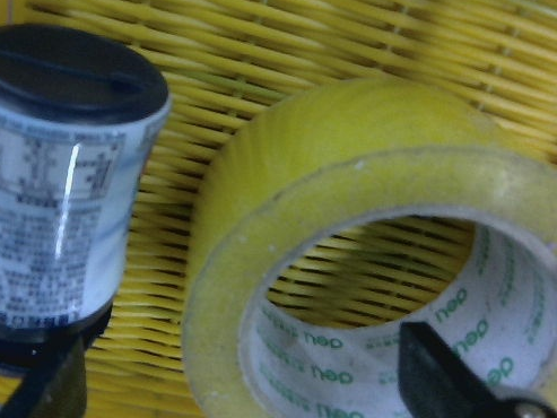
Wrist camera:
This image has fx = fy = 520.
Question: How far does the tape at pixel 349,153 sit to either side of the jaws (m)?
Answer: The TCP must translate sideways to align with the tape at pixel 349,153, by 0.021 m right.

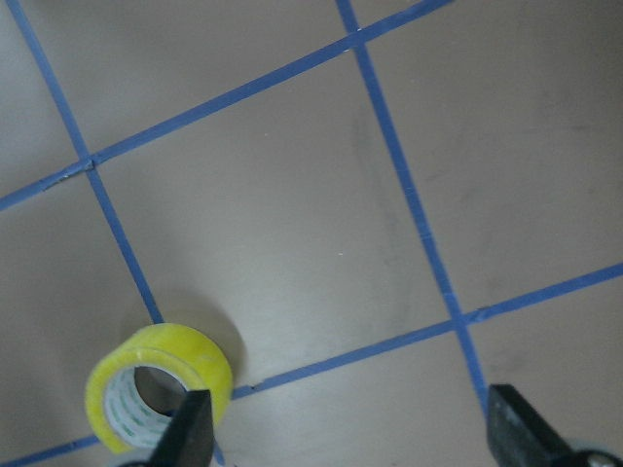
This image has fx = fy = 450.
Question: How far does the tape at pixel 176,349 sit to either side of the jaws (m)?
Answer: The TCP must translate sideways to align with the tape at pixel 176,349, by 0.123 m left.

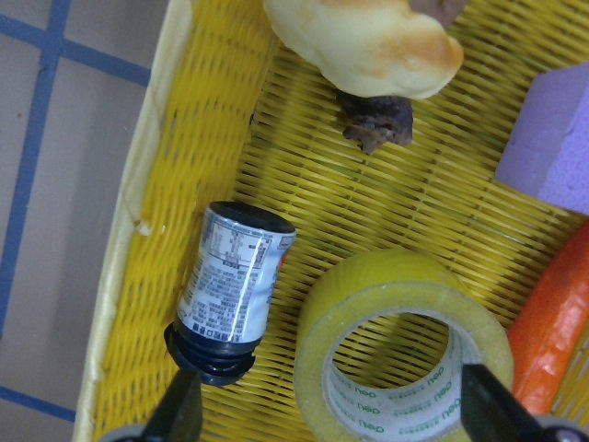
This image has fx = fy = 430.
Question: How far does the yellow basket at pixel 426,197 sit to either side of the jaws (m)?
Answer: The TCP must translate sideways to align with the yellow basket at pixel 426,197, by 0.063 m right.

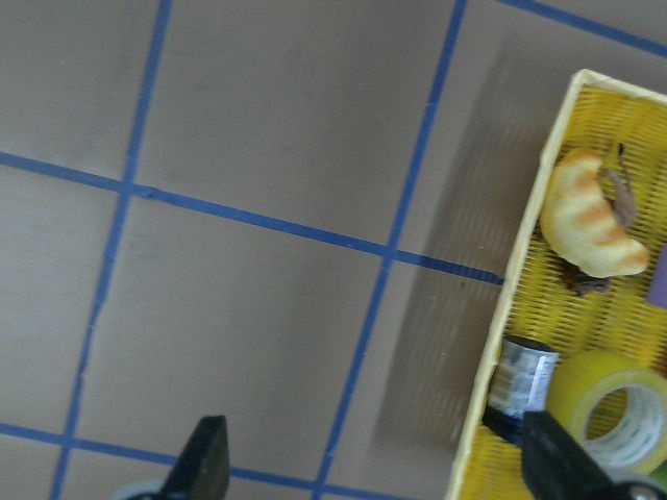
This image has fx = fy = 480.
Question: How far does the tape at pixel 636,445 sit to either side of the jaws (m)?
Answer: The TCP must translate sideways to align with the tape at pixel 636,445, by 0.276 m right.

